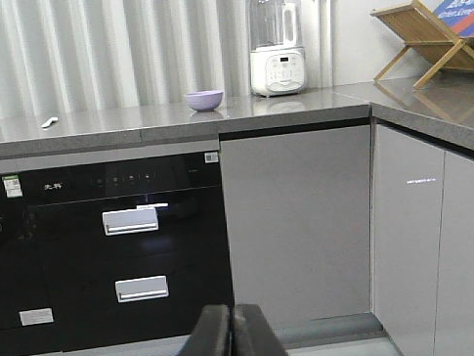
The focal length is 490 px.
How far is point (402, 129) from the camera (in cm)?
130.8
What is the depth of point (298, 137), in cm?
146.6
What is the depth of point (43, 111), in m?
2.01
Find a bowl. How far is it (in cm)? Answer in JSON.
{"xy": [198, 100], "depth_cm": 158.8}
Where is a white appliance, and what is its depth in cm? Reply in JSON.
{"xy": [277, 51], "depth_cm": 178.9}
